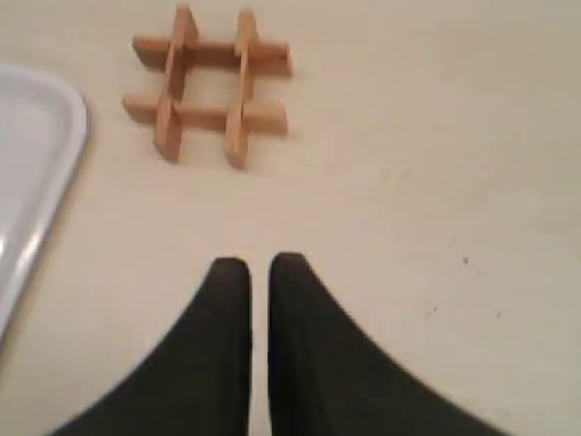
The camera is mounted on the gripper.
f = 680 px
the point at 521,322 camera range: 293 millimeters
measured depth of the point at 421,286: 300 millimeters
the point at 170,85 camera depth: 313 millimeters
